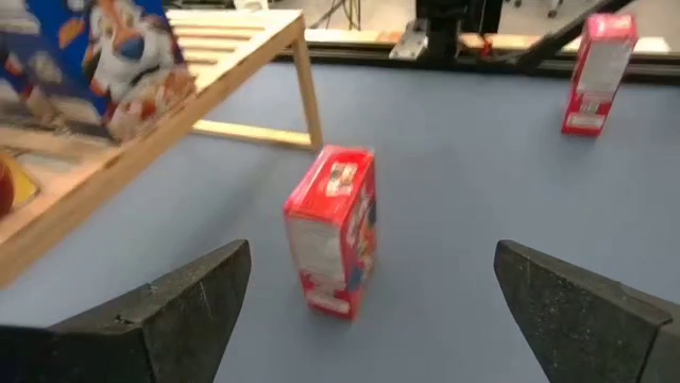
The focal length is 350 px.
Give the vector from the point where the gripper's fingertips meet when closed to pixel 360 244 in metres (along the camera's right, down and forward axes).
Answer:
(0.003, 0.018, 0.149)

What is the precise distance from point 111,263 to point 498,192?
42.5 centimetres

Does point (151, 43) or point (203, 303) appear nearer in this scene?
point (203, 303)

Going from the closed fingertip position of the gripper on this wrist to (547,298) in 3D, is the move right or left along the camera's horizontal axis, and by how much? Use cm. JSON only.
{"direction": "right", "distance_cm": 4.0}

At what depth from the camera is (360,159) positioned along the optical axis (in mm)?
242

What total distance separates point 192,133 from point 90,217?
184 mm

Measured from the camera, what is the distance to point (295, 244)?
0.235 meters

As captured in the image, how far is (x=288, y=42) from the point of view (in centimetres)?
34.3

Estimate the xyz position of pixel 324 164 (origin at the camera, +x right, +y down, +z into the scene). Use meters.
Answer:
(-0.013, -0.021, 0.241)

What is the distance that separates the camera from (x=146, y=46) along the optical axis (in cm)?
20.1

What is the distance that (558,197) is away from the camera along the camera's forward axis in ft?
1.200

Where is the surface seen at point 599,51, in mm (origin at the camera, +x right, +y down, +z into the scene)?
(275, -153, 364)

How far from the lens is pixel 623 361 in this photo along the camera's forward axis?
2.52 inches

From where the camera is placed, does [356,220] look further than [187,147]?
No

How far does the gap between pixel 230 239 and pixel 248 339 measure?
0.117 meters

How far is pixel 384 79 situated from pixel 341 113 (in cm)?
12.3

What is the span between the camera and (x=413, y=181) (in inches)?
15.94

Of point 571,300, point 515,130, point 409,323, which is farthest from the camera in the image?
point 515,130

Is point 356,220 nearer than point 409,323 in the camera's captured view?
Yes

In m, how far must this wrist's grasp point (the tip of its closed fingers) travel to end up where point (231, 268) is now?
0.044

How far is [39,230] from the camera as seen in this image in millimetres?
168

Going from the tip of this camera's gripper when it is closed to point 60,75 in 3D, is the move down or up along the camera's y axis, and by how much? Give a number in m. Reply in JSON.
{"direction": "up", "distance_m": 0.080}

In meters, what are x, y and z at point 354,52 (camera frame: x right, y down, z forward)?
(0.022, -0.274, 0.662)

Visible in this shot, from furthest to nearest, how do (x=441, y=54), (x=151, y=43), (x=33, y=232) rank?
(x=441, y=54) → (x=151, y=43) → (x=33, y=232)

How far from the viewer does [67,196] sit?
0.176 metres

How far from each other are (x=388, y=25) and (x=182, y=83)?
2.976m

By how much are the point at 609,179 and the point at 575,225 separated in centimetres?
9.0
